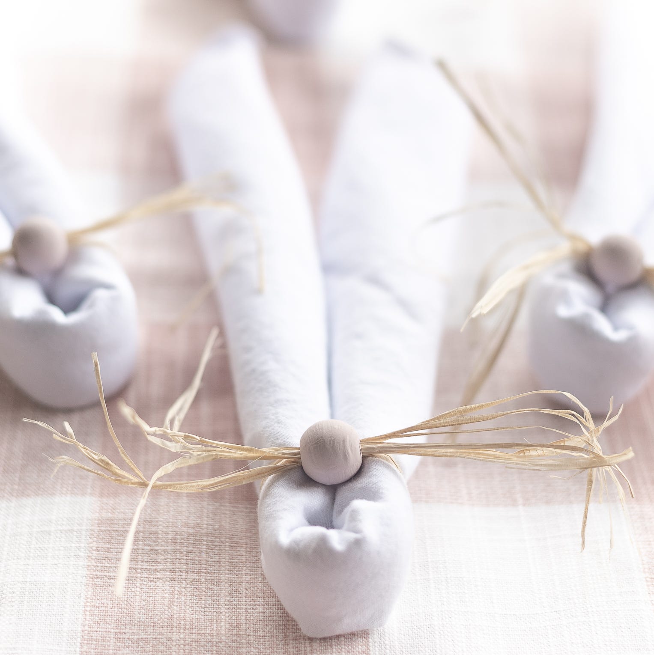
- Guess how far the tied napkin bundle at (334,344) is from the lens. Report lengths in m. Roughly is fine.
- roughly 0.40 metres
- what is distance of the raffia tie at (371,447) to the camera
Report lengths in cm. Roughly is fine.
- roughly 35 centimetres
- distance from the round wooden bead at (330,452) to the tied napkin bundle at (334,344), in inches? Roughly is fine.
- roughly 3 inches
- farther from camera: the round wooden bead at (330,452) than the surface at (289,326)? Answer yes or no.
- no
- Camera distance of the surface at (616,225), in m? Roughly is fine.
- roughly 0.42 metres
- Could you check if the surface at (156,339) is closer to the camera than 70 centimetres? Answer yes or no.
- yes
